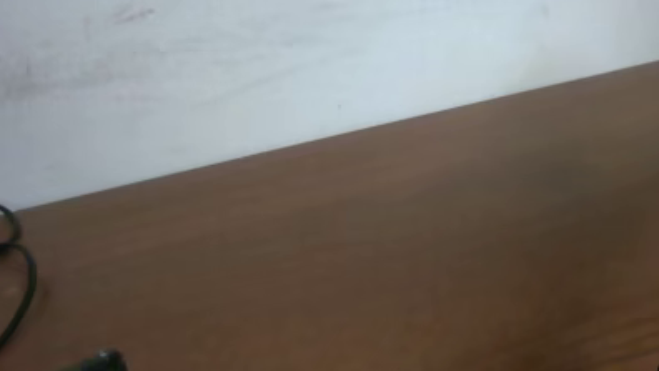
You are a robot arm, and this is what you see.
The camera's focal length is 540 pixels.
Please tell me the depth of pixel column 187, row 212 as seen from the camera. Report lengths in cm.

around 54.3cm

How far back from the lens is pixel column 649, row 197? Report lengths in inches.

around 16.5in

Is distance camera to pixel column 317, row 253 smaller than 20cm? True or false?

false

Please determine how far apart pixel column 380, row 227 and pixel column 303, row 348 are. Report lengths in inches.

around 5.5in

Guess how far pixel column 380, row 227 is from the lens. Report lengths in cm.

around 45.8cm

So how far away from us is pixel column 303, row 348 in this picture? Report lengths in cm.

around 35.2cm

